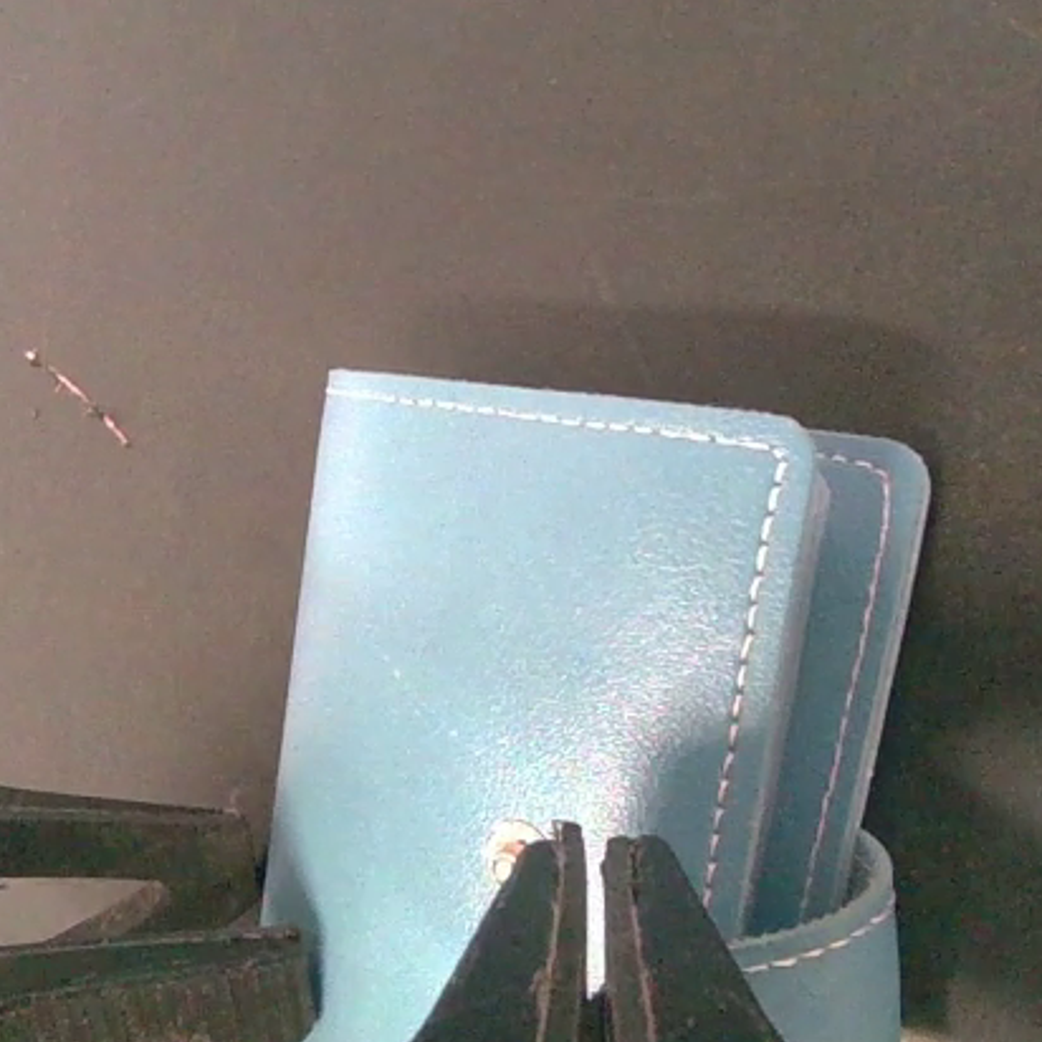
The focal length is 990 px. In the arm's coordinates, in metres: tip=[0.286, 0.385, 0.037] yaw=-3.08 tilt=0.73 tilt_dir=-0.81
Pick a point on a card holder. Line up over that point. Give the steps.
Card holder: pixel (529, 671)
Where the gripper would land: (595, 891)
Offset right in the image ≈ -0.015 m
Offset up in the image ≈ 0.021 m
Image right, in the arm's axes = (cos(yaw), sin(yaw)) = (cos(-3.08), sin(-3.08)) = (-0.998, -0.062)
Image up, in the arm's axes = (-sin(yaw), cos(yaw)) = (0.062, -0.998)
Move = offset right · image right + offset up · image up = -0.015 · (-0.998, -0.062) + 0.021 · (0.062, -0.998) = (0.016, -0.020) m
New position = tip + move = (0.286, 0.385) + (0.016, -0.020) = (0.302, 0.365) m
Distance to move = √(0.016² + (-0.020)²) = 0.026 m
Lined up before moving (within 0.02 m)? 0.026 ≥ 0.02, so no
